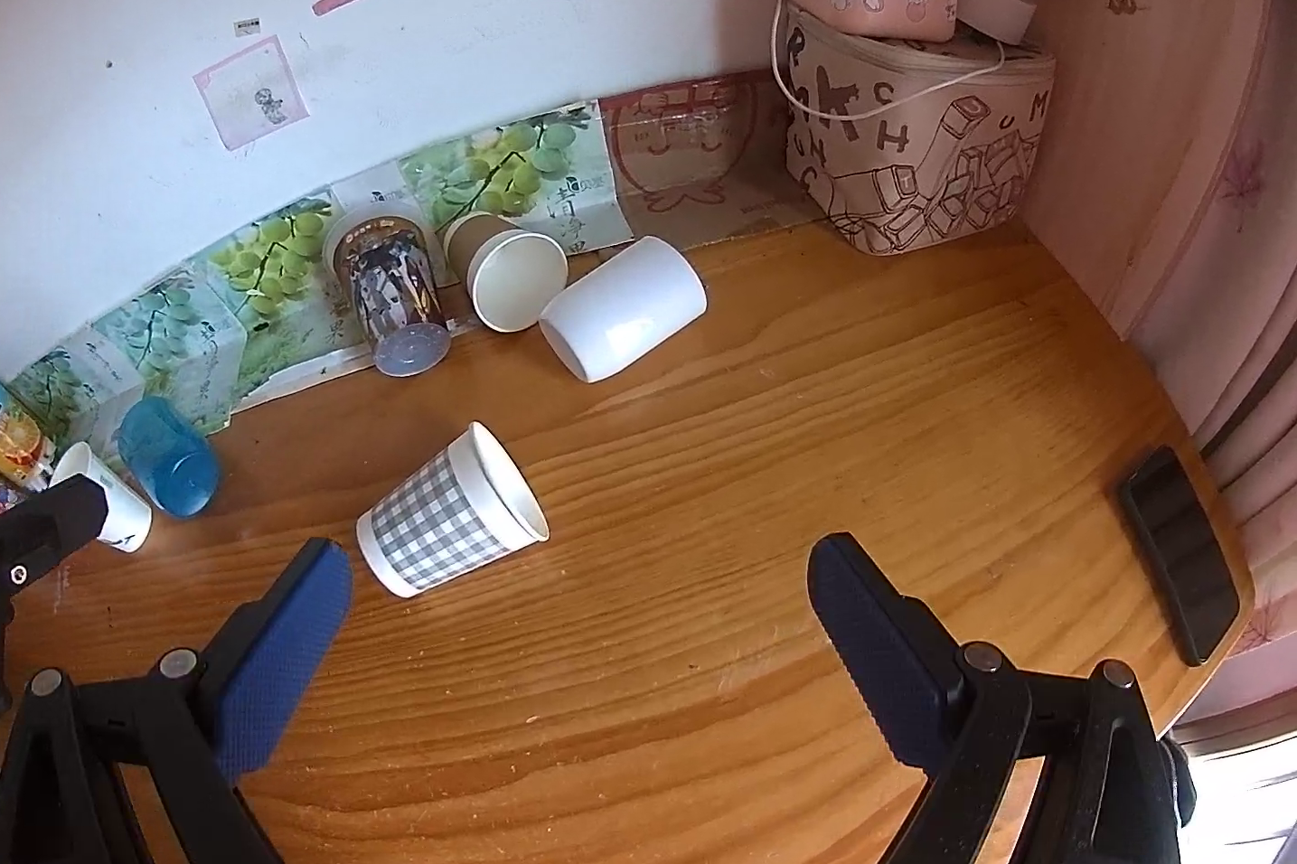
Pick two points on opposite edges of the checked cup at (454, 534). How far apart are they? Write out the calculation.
Actual size ≈ 5.6 cm
Opposite edges: (415, 473), (476, 569)
Size in the image = √((476 − 415)² + (569 − 473)²) = 114 px
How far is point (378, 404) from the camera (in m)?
0.38
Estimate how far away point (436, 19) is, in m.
0.30
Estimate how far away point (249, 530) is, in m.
0.33
